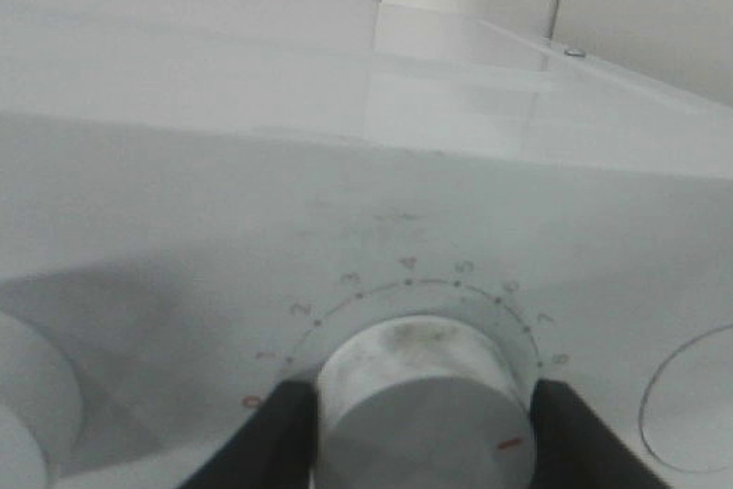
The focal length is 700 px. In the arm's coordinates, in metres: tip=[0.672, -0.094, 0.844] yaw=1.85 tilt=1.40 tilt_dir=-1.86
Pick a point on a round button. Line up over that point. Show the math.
Round button: at (725, 397)
Going straight down, the gripper lands at: (661, 437)
Gap right in the image ≈ 0.002 m
Gap up in the image ≈ 0.008 m
Image right, in the arm's axes = (cos(yaw), sin(yaw)) = (cos(1.85), sin(1.85)) = (-0.276, 0.961)
Image up, in the arm's axes = (-sin(yaw), cos(yaw)) = (-0.961, -0.276)
Move = gap right × image right + gap up × image up = 0.002 × (-0.276, 0.961) + 0.008 × (-0.961, -0.276) = (-0.008, 0.000) m
New position = tip + move = (0.672, -0.094) + (-0.008, 0.000) = (0.664, -0.094) m
Length of the move = √((-0.008)² + 0.000²) = 0.008 m
Lined up to begin with (within 0.02 m)? 0.008 < 0.02, so yes
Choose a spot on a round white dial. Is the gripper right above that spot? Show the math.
Round white dial: at (418, 444)
Going straight down, the gripper lands at: (661, 437)
Gap right in the image ≈ 0.016 m (measured in the arm's xy plane; from this camera angle, the point appears left of the landing spot)
Gap up in the image ≈ 0.001 m
Image right, in the arm's axes = (cos(yaw), sin(yaw)) = (cos(1.85), sin(1.85)) = (-0.276, 0.961)
Image up, in the arm's axes = (-sin(yaw), cos(yaw)) = (-0.961, -0.276)
Move = gap right × image right + gap up × image up = 0.016 × (-0.276, 0.961) + 0.001 × (-0.961, -0.276) = (-0.005, 0.015) m
New position = tip + move = (0.672, -0.094) + (-0.005, 0.015) = (0.667, -0.079) m
Length of the move = √((-0.005)² + 0.015²) = 0.016 m
Lined up (within 0.02 m)? 0.016 < 0.02, so yes
